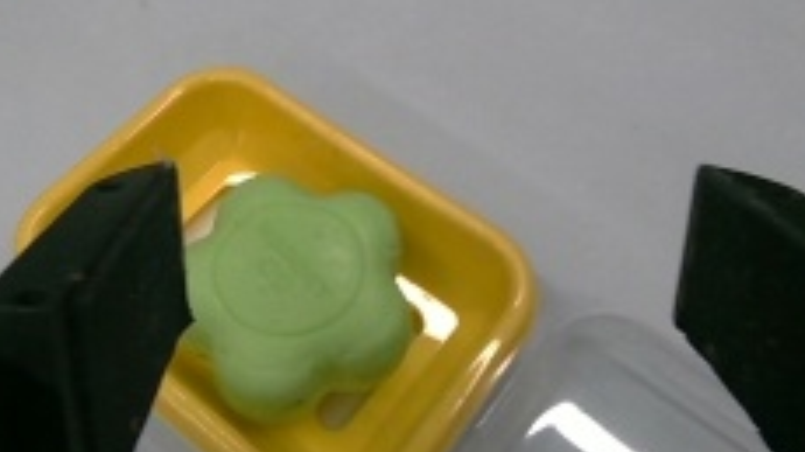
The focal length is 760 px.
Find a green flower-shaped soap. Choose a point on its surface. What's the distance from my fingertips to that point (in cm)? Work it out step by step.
Where the fingertips would meet: at (426, 229), depth ≈ 11.2 cm
Green flower-shaped soap: at (302, 331), depth ≈ 18.4 cm
Ahead = object depth - fingertip depth = 18.4 - 11.2 = 7.2 cm
Right of the fingertips ≈ -2.4 cm
Down from the fingertips ≈ 2.9 cm
Total distance = sqrt(ahead^2 + right^2 + down^2) = sqrt(7.2^2 + (-2.4)^2 + 2.9^2) = 8.1 cm
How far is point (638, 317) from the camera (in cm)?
23.2
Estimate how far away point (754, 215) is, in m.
0.085
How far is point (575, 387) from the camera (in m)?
0.220
